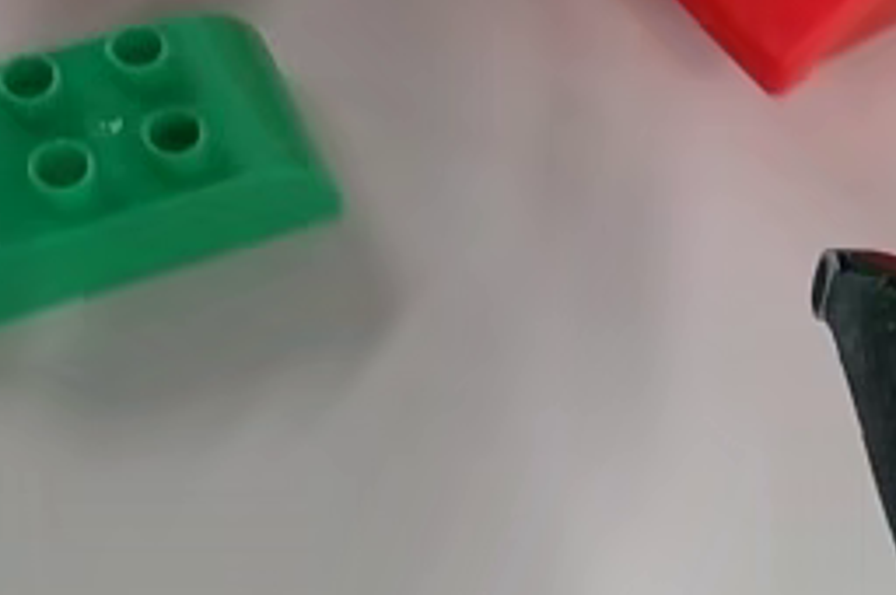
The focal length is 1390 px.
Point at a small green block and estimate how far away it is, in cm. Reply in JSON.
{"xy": [92, 166], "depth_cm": 18.7}
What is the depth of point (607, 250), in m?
0.21
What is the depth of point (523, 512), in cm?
18.4
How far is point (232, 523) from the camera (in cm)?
18.2
